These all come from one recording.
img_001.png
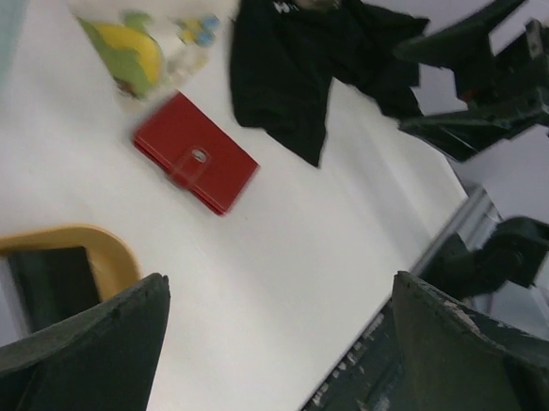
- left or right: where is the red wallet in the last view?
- Left.
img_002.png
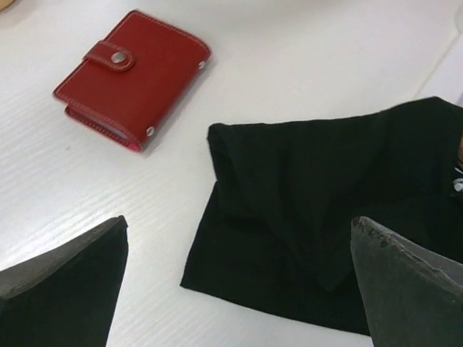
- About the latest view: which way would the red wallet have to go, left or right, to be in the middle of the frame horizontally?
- Right.
